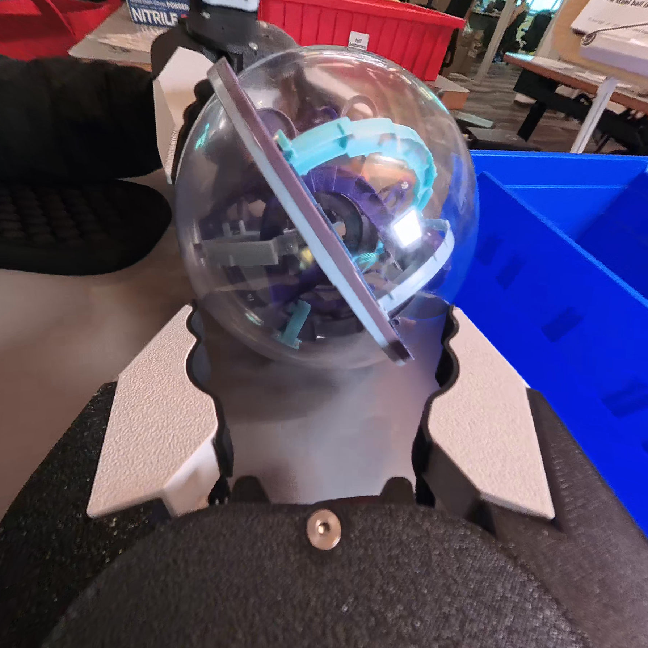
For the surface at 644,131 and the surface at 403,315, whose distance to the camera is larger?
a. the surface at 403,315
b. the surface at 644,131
b. the surface at 644,131
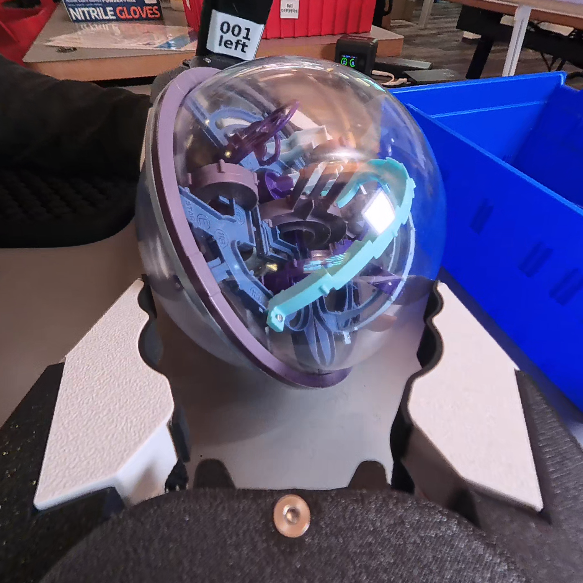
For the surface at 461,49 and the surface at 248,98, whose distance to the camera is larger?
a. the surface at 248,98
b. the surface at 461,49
b. the surface at 461,49
